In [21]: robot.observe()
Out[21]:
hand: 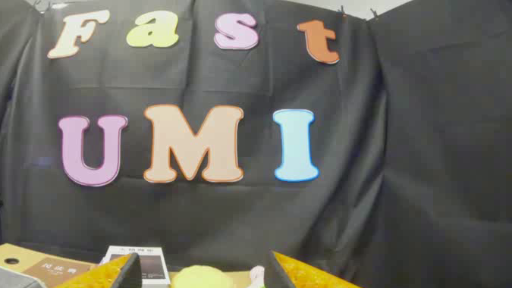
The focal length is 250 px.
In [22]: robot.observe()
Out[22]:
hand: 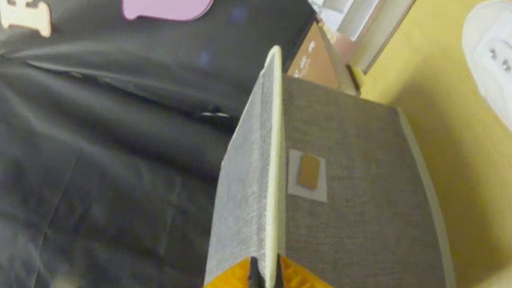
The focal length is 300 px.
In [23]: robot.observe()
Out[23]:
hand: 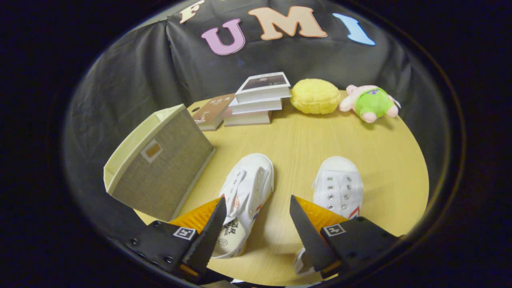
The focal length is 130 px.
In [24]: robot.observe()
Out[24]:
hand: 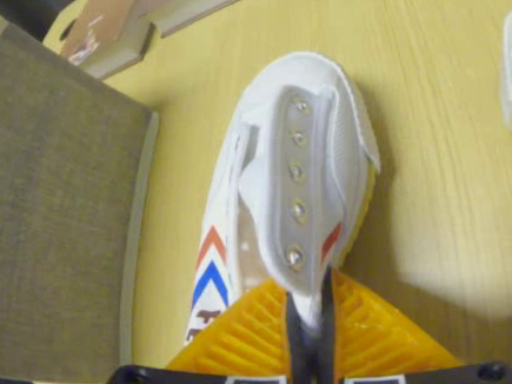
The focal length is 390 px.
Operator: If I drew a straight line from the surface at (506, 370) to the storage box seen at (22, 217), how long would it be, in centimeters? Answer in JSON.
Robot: {"value_cm": 26}
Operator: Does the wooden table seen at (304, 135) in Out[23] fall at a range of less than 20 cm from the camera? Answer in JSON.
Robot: {"value": false}
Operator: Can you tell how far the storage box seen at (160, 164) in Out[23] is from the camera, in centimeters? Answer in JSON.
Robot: {"value_cm": 20}
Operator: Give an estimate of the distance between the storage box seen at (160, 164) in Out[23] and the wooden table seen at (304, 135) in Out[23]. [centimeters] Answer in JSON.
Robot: {"value_cm": 34}
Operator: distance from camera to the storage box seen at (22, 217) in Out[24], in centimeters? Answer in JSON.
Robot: {"value_cm": 22}
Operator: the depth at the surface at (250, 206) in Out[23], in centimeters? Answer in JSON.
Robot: {"value_cm": 16}
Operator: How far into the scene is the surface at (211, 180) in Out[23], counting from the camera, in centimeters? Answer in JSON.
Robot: {"value_cm": 29}
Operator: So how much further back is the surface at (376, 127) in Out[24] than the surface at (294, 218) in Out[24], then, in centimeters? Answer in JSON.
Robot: {"value_cm": 9}
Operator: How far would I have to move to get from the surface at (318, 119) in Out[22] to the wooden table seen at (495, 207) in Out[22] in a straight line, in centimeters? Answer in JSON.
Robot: {"value_cm": 18}
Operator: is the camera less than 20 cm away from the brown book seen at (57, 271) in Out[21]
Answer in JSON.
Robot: {"value": false}
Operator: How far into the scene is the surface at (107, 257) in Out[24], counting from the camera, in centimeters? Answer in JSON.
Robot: {"value_cm": 28}
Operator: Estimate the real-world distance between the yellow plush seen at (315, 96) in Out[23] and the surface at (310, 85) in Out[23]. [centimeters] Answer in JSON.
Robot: {"value_cm": 5}
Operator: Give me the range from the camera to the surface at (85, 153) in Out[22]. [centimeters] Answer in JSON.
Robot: {"value_cm": 88}
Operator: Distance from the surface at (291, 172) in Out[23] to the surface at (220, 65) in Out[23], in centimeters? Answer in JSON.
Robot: {"value_cm": 87}
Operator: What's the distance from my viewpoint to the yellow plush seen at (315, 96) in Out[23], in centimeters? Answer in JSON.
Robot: {"value_cm": 33}
